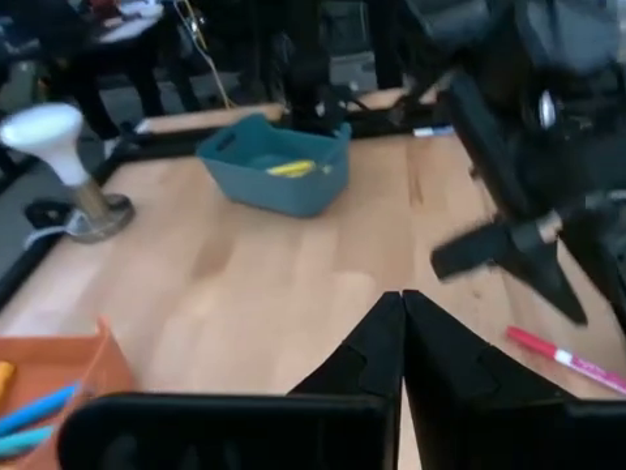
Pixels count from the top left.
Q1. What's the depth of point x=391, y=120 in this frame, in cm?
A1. 72.6 cm

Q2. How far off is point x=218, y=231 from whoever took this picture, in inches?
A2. 24.2 in

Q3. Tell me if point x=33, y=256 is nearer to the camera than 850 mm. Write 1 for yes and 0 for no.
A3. 1

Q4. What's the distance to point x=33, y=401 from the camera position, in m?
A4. 0.450 m

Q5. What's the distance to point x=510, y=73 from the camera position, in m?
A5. 0.278 m

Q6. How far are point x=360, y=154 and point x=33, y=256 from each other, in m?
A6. 0.512 m

